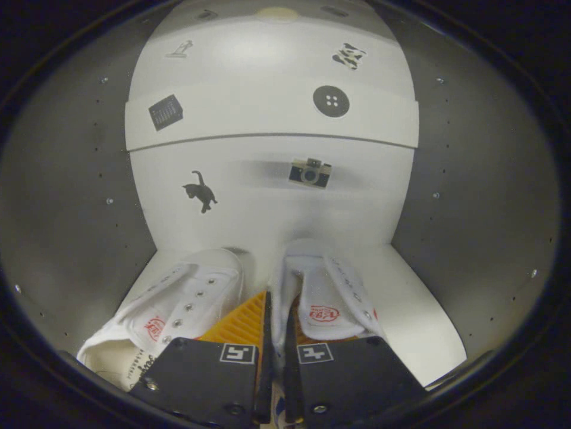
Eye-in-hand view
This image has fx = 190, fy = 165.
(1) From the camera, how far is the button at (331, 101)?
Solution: 15.6 cm.
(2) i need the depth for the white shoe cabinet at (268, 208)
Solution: 21.0 cm.
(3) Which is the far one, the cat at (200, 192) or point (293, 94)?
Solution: The cat at (200, 192).
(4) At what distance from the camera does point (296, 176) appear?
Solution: 19.3 cm.
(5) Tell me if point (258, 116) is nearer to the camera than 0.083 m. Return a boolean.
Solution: False
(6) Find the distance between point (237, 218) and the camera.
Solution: 21.3 cm.
